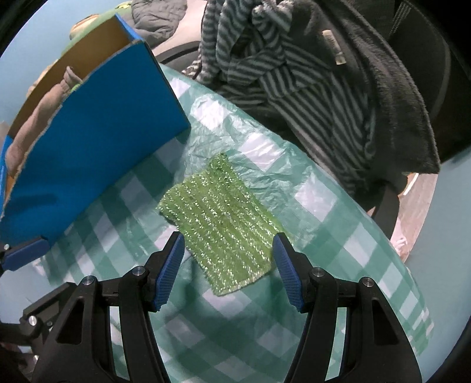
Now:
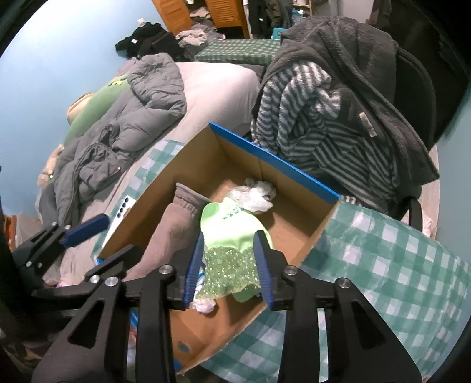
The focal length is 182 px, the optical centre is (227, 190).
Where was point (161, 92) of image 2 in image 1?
[152, 16]
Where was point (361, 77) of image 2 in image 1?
out of view
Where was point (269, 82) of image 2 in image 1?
out of view
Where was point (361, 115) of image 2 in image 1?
[324, 32]
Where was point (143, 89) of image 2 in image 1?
[139, 12]
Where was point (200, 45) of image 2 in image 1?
out of view
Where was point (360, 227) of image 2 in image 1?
[254, 158]
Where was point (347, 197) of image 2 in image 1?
[296, 151]
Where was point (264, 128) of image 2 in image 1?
[205, 39]
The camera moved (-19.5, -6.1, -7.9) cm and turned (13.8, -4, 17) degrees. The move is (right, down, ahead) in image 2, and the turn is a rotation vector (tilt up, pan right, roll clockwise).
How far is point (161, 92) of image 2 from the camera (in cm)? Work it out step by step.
In image 1: (152, 16)
Lens distortion: too large to triangulate
Estimated depth ≈ 79.4 cm
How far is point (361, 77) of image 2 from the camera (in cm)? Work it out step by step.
In image 1: out of view, so can't triangulate
Estimated depth ≈ 23.7 cm
